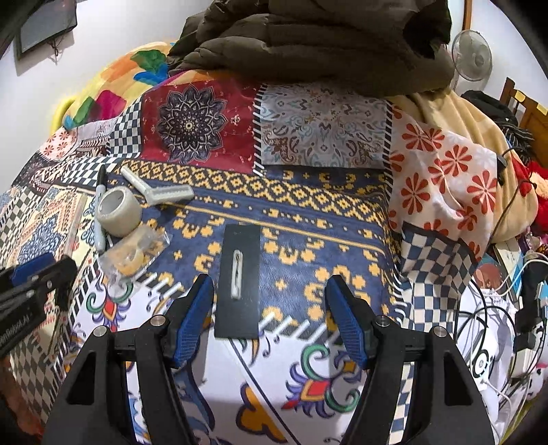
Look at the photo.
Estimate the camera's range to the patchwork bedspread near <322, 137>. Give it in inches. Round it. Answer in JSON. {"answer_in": 8}
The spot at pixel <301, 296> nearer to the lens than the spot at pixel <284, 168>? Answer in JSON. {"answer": true}
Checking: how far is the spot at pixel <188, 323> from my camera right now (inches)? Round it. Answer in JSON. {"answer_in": 3}
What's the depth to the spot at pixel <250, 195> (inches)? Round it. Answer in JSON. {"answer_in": 7}
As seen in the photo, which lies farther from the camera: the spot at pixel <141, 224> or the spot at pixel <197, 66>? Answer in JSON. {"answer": "spot at pixel <197, 66>"}
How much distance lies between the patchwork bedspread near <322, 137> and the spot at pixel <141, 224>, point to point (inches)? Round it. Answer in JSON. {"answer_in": 8}
